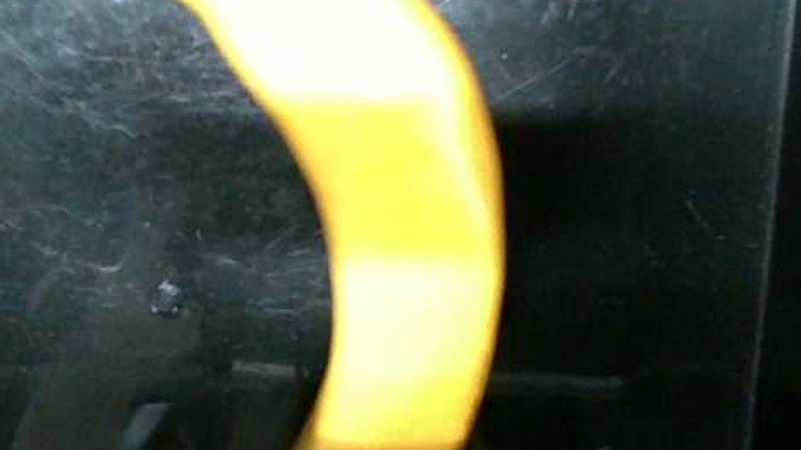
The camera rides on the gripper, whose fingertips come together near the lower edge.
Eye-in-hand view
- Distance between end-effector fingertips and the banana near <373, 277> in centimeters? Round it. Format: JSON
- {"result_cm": 7}
